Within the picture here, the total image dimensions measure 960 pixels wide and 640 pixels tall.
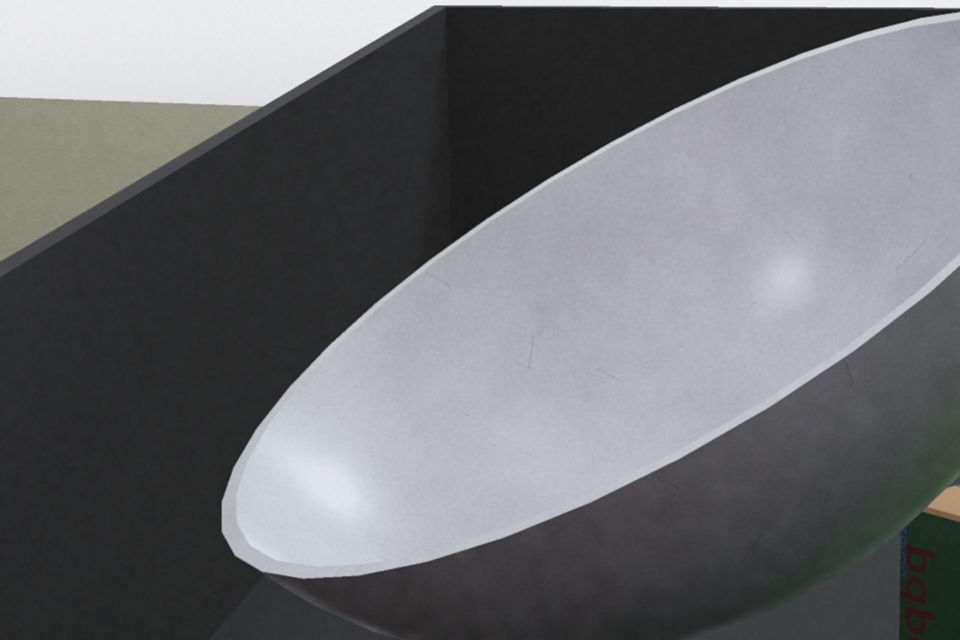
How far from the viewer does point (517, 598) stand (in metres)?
0.422

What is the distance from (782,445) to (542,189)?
0.165 m

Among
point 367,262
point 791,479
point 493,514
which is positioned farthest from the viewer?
point 367,262

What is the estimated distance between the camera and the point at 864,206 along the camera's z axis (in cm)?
53.4

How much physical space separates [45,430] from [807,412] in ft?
0.667

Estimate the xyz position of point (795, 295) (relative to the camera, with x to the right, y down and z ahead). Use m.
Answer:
(0.062, -0.005, 0.540)

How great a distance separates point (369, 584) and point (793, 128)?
0.528ft

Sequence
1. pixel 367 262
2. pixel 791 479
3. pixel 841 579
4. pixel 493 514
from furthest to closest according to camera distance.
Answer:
pixel 367 262 > pixel 841 579 > pixel 493 514 > pixel 791 479

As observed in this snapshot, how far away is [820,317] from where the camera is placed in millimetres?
534

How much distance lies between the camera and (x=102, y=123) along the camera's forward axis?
5547 mm

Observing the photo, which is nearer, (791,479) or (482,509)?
(791,479)

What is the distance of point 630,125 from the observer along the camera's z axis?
2.959ft

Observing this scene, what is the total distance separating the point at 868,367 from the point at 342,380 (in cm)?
15.7

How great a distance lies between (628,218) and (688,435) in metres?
0.051

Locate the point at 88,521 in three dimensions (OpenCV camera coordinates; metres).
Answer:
(-0.083, 0.042, 0.580)

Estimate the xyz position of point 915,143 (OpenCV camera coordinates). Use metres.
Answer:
(0.083, -0.034, 0.525)

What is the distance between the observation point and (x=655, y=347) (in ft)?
1.798

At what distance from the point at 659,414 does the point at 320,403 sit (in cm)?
6.7

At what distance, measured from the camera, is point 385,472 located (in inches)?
20.72

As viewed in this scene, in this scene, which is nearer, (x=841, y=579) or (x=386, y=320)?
(x=386, y=320)

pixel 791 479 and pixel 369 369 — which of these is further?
pixel 369 369

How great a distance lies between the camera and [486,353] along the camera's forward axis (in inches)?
21.63

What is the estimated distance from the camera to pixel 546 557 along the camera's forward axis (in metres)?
0.412
